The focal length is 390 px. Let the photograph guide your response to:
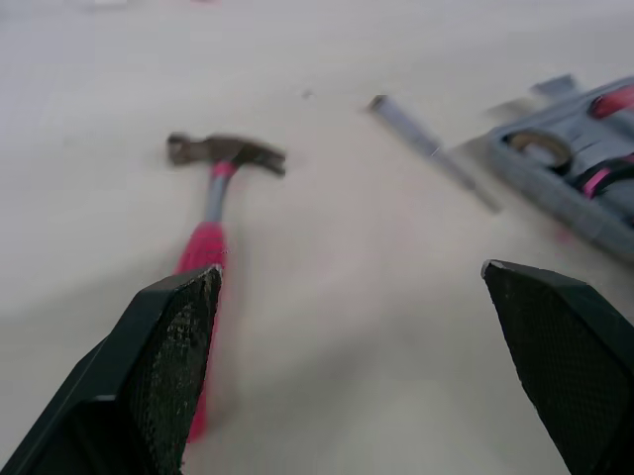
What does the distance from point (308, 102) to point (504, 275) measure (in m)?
0.243

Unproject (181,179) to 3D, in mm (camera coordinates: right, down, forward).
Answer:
(-80, -32, 230)

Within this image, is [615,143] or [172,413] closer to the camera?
[172,413]

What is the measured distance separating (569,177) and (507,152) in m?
0.040

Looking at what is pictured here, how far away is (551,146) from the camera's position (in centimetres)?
25.8

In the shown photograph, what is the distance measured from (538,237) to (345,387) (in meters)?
0.145

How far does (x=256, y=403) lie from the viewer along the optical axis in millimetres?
147

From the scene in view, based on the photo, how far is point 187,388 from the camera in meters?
0.076

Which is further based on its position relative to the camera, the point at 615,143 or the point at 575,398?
the point at 615,143

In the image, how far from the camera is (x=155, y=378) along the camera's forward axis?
6.3cm

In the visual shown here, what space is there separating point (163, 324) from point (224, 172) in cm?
17.7

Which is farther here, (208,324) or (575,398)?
(208,324)

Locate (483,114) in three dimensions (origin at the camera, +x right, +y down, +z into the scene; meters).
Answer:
(0.131, -0.094, 0.308)

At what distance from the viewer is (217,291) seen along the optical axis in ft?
0.339

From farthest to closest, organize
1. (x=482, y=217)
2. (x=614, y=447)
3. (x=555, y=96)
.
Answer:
(x=555, y=96) → (x=482, y=217) → (x=614, y=447)

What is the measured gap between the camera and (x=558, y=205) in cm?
23.0

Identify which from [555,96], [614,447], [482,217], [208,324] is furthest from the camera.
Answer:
[555,96]

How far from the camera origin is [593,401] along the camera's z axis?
0.064 m

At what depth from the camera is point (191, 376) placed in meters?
0.079

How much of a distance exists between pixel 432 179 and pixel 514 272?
6.61 inches

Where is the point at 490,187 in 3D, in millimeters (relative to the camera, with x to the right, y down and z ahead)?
(110, -29, 248)

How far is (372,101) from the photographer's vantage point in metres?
0.311

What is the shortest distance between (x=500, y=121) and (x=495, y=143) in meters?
0.055
